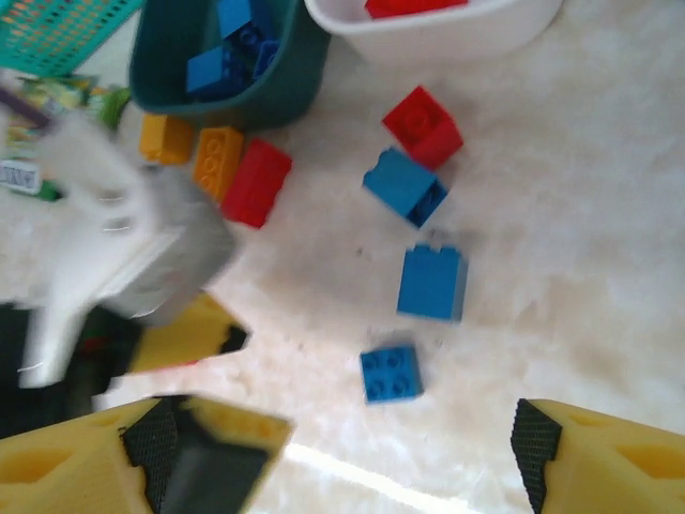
Query: width check, the small blue brick at [391, 374] vs 59 millimetres: is it wider
Answer yes or no.
Result: no
